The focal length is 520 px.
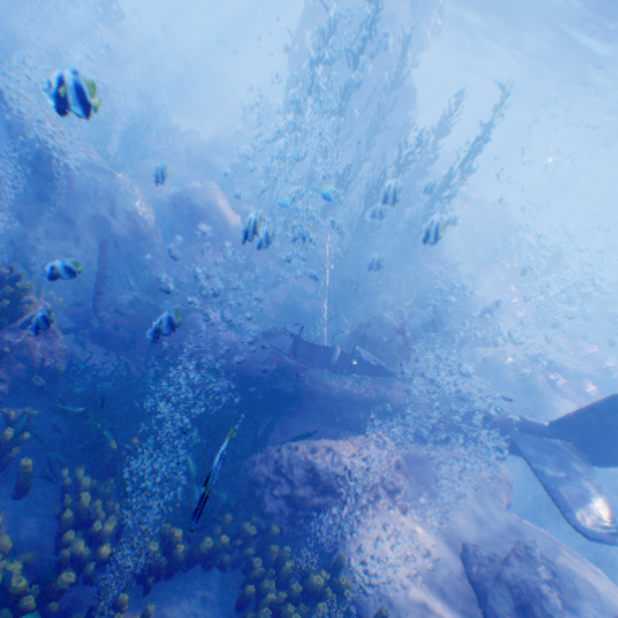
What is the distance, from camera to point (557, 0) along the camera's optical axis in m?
23.3

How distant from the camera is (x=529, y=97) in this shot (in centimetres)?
4944

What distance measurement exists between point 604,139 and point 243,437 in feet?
174

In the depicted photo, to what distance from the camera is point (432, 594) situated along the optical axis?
6726mm

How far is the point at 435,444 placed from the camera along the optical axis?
10.1m

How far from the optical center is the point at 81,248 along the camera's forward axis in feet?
40.4

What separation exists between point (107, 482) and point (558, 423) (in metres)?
8.07

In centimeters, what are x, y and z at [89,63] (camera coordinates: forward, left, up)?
(2781, 1088, 1198)

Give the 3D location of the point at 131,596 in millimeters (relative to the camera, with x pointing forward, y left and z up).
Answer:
(5736, 2056, -3354)

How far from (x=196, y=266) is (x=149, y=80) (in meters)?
31.2

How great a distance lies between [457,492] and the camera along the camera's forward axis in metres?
9.41

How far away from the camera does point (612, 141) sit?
158 feet

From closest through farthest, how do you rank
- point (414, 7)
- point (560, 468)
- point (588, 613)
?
point (588, 613), point (560, 468), point (414, 7)

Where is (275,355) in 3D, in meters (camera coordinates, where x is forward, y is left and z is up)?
(9.56, 0.60, -0.90)

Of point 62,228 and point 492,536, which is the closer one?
point 492,536

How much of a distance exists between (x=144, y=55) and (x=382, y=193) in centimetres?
3757

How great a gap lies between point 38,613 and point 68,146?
1150 cm

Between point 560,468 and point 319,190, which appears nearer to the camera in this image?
point 560,468

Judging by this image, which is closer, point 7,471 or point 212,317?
point 7,471

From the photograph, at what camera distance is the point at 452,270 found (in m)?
23.7

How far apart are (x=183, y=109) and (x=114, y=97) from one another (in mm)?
15329

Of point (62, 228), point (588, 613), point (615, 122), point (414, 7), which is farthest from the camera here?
point (615, 122)

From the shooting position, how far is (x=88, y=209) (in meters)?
12.3
